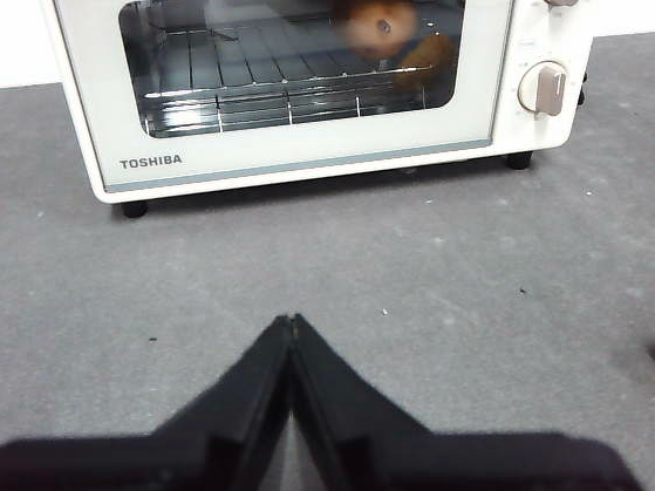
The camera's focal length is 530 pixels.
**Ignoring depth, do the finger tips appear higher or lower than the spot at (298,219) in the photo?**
lower

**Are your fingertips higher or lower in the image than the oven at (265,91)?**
lower

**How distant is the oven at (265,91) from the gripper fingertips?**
0.263 m

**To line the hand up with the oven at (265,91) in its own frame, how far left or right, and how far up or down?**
0.017 m to the left / 0.029 m up

